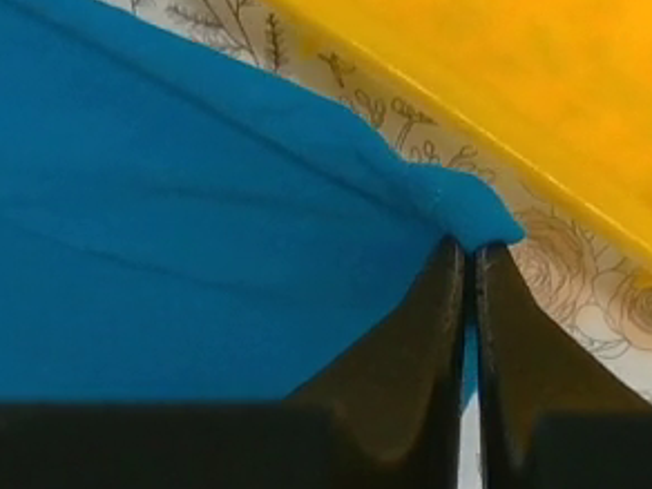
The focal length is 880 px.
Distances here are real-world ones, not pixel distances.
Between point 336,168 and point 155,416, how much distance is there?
0.659 ft

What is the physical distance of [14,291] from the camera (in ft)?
0.84

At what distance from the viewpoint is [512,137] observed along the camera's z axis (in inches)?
8.49

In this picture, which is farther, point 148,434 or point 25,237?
point 25,237

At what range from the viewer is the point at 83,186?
0.830ft

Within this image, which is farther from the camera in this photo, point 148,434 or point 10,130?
point 10,130

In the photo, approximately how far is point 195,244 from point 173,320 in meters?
0.02

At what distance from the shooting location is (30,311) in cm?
25.8

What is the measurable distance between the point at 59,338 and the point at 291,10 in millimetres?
111

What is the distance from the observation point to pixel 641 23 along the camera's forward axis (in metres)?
0.28

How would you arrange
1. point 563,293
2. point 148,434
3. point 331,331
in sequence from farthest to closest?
point 563,293 > point 331,331 > point 148,434

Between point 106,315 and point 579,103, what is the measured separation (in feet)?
0.52

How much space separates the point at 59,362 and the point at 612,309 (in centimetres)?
16.3

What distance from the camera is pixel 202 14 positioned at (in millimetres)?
279

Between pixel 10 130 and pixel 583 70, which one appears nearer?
pixel 10 130

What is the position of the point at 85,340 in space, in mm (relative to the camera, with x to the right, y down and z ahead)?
(-64, 25, 257)

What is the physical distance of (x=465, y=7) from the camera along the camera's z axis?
0.28 meters

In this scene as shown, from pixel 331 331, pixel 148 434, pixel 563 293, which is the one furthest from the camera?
pixel 563 293

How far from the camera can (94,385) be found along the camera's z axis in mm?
257

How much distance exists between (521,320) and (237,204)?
0.16 m

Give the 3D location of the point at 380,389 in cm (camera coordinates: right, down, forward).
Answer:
(0.5, 1.3, 8.5)

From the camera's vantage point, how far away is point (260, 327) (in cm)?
25.2

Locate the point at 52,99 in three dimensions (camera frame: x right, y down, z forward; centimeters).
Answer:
(-7.4, -4.0, 25.3)
